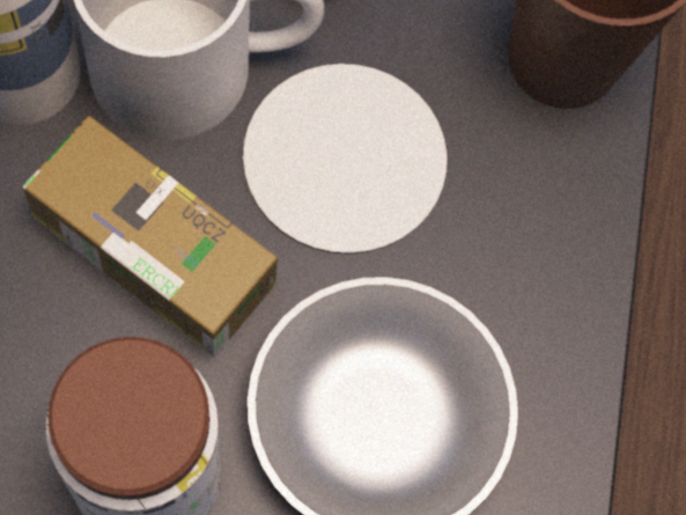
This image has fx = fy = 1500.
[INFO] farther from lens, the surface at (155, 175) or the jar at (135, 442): the surface at (155, 175)
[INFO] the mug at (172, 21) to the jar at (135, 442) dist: 28.4 cm
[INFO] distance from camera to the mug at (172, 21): 77.7 cm
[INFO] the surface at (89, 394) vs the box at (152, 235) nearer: the surface at (89, 394)
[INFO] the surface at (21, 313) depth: 72.5 cm
